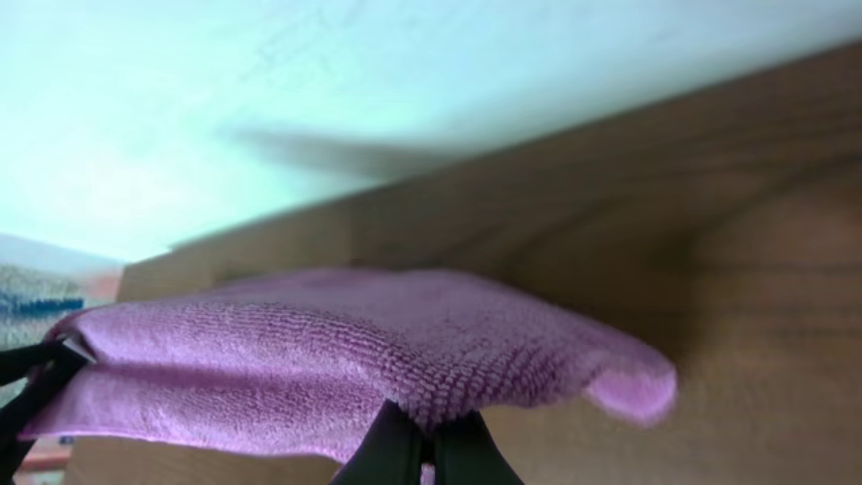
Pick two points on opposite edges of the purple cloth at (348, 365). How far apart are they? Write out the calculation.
True size ≈ 30.8 cm
Endpoints: (90, 365), (671, 365)
Apparent size = 671 - 90 = 581 px
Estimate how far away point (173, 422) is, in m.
0.172
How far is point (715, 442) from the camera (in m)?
0.219
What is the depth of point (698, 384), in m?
0.230
